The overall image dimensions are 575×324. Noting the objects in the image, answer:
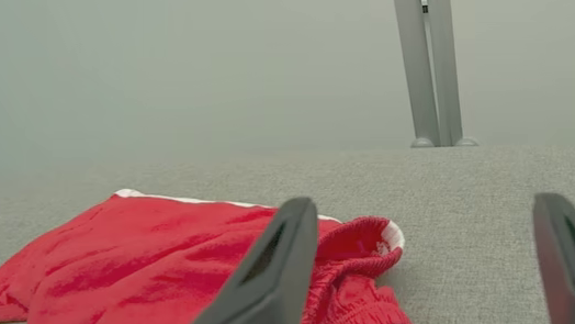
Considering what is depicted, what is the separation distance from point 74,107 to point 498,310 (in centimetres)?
95.1

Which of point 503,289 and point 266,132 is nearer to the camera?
point 503,289

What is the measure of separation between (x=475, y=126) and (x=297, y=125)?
0.949 ft

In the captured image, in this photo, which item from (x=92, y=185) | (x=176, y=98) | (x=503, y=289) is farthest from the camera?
(x=176, y=98)

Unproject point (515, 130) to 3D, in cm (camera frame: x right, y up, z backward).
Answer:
(32.9, 4.7, -74.6)

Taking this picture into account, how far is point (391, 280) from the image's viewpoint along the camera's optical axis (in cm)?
31.4

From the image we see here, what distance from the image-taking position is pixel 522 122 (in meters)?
0.74

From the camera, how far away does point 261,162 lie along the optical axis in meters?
0.55

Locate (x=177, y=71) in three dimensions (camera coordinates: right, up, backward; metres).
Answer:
(-0.174, 0.146, -0.947)

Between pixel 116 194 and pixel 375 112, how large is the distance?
1.446 feet

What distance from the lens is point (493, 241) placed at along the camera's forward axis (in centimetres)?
32.2

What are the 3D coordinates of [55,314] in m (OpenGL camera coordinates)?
(-0.120, -0.081, -0.316)

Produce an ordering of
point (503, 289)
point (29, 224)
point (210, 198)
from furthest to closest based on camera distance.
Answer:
1. point (29, 224)
2. point (210, 198)
3. point (503, 289)

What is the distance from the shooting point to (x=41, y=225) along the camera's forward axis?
0.52m

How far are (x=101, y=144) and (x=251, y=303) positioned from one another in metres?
1.05

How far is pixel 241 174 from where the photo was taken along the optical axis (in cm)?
52.5

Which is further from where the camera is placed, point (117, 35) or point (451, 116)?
point (117, 35)

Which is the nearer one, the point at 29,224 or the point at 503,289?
the point at 503,289

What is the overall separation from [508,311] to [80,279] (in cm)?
24.1

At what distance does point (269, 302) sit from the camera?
0.279 feet

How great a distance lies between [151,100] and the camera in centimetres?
99.4

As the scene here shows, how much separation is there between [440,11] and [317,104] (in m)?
0.25

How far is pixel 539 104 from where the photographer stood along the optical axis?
2.344 feet
